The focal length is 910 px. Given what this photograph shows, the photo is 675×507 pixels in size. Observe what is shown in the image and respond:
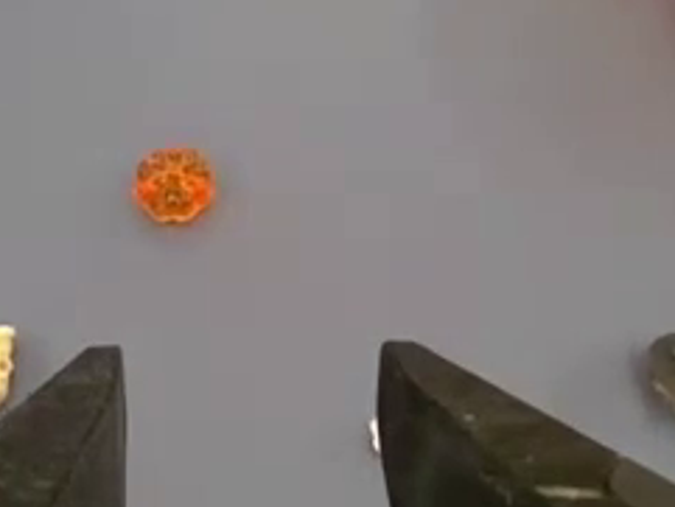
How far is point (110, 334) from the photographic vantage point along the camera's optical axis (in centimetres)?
24.6

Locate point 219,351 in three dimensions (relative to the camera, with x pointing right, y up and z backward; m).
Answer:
(-0.033, -0.027, -0.248)

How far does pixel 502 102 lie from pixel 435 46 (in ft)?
0.09

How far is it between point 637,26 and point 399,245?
0.11 meters

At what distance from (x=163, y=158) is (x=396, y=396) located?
0.18 m

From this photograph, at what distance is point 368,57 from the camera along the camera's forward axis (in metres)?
0.29

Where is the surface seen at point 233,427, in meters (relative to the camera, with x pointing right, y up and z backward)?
(-0.028, -0.046, -0.239)

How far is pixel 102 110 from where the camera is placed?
276 mm

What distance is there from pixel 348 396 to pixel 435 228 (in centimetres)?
5.7

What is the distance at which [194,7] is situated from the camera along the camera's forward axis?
0.973 ft

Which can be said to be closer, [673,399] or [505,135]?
[673,399]

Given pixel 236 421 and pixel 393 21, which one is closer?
pixel 236 421

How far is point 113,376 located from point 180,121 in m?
0.19

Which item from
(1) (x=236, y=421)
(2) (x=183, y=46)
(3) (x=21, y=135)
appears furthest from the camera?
(2) (x=183, y=46)

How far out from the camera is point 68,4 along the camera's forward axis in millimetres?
292

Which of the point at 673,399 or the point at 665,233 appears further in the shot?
the point at 665,233

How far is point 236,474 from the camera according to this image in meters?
0.23

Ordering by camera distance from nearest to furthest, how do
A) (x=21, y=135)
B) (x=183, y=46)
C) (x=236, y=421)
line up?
(x=236, y=421), (x=21, y=135), (x=183, y=46)

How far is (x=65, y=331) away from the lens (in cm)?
24.4

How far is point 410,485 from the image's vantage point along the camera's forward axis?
0.319 ft

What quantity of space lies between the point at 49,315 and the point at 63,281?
0.035 ft

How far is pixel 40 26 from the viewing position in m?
0.29

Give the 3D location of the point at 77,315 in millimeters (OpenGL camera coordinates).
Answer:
(-73, -17, -247)
